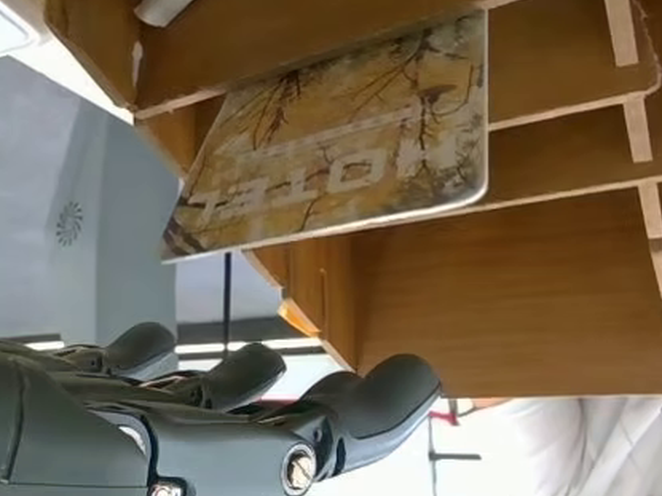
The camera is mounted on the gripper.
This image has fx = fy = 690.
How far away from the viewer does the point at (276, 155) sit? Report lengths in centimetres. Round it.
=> 11 cm
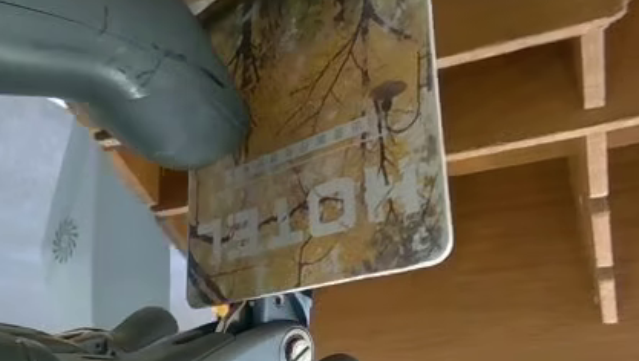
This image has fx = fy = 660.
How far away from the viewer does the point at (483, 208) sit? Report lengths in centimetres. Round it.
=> 23 cm
